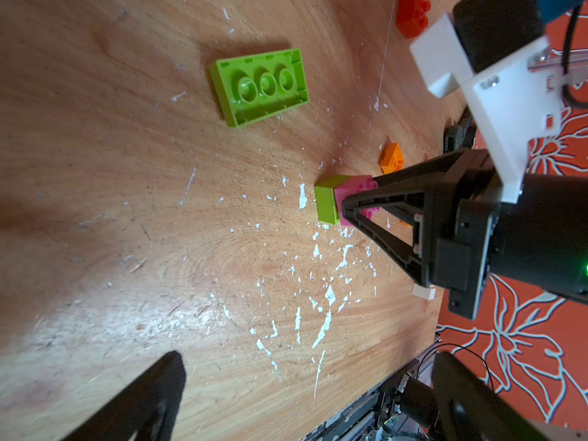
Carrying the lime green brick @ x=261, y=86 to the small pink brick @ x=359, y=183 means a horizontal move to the right in the frame.
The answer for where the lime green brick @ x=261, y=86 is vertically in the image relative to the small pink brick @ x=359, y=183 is up.
